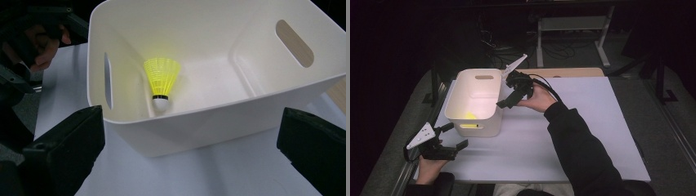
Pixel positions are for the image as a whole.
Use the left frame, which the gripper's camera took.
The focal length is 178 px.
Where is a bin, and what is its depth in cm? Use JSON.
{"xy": [211, 110], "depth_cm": 14.3}
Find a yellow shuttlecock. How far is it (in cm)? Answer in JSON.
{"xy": [162, 77], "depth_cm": 28.8}
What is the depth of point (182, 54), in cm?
33.4
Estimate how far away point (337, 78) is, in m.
0.158
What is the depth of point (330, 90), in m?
0.343
